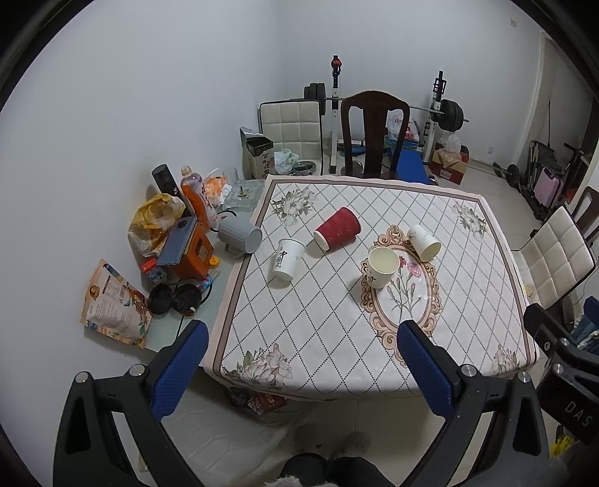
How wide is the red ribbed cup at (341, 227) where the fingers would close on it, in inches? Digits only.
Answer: 3
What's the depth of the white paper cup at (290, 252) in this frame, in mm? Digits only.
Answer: 541
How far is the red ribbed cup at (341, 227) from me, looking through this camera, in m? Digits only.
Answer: 0.57
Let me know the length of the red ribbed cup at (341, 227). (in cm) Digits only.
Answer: 12
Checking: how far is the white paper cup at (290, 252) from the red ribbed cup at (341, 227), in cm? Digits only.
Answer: 15
